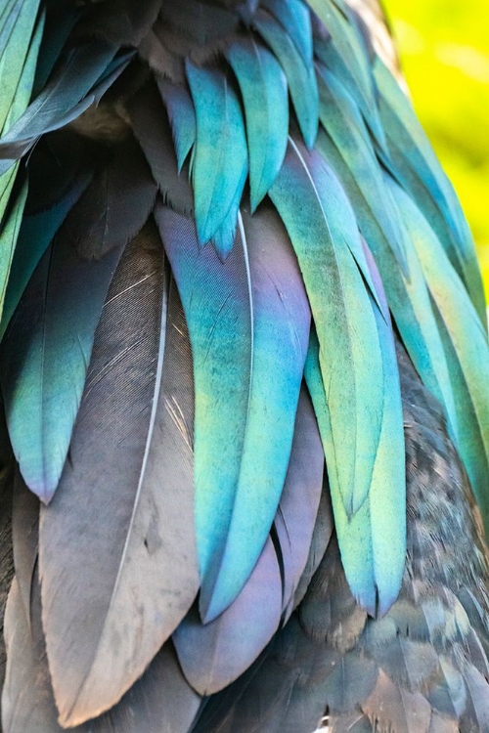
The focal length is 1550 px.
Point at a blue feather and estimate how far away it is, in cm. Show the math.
Pixel: (239, 387)
Edges: (215, 616), (244, 217)
Size in pixels = √((244 - 215)² + (616 - 217)²) = 400 px
Real size ≈ 10.5 cm
Distance = focal length × real size / size in pixels = 1550 × 10.5 / 400 = 40.7 cm
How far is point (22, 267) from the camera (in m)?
0.415
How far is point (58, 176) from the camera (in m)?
0.435
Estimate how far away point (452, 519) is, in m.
0.429
